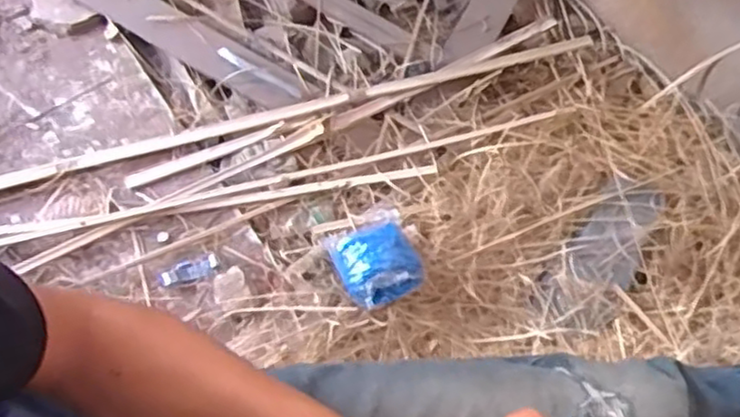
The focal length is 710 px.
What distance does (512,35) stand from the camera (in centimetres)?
111.2

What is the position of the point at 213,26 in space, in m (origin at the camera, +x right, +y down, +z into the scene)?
(-0.245, -0.284, 1.109)

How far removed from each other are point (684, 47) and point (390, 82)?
0.44m

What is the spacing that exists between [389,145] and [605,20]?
429mm

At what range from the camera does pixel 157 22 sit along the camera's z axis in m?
1.09

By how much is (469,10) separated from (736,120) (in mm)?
432

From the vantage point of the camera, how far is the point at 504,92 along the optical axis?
111.0 cm

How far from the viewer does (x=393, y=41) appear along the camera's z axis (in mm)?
1138

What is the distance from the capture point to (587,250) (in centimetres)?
97.9

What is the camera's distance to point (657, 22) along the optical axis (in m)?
1.08

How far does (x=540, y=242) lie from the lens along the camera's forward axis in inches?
39.08

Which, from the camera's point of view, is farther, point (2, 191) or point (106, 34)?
point (106, 34)

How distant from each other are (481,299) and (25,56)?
2.554ft

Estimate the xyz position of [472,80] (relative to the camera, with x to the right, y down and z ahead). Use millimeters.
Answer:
(156, -195, 1078)

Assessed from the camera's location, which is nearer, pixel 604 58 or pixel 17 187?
pixel 17 187

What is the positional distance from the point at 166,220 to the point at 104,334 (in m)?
0.57

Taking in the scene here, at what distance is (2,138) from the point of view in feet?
3.40

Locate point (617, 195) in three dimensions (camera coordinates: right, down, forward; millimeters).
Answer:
(349, -19, 1002)

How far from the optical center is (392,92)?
107.2 cm

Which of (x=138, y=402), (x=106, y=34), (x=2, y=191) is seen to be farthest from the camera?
(x=106, y=34)

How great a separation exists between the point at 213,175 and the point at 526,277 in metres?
0.46

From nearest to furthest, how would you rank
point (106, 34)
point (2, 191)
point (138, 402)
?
point (138, 402) → point (2, 191) → point (106, 34)
